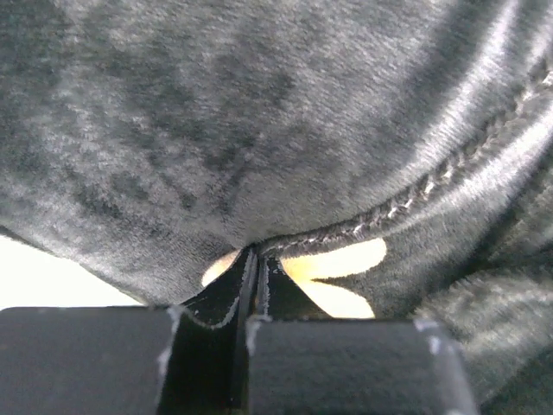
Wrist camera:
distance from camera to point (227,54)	4.4 inches
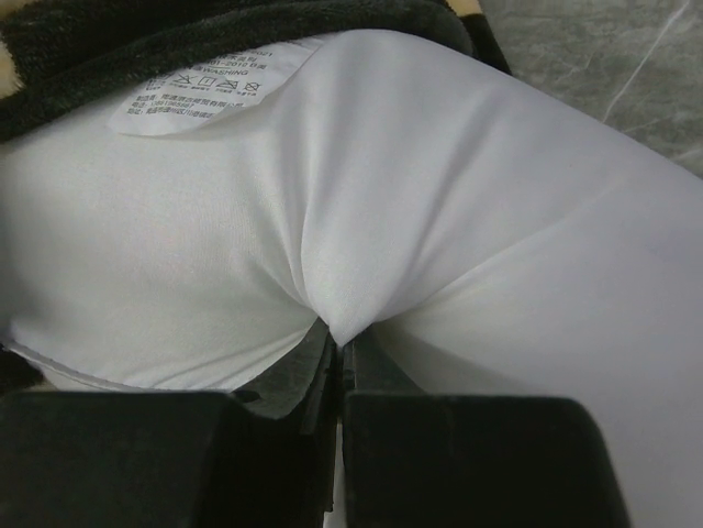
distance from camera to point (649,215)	4.9 inches
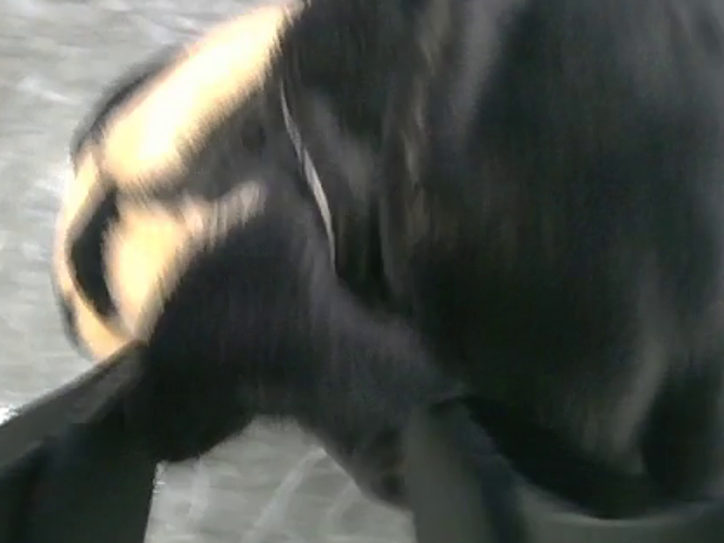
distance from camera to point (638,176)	5.0 inches
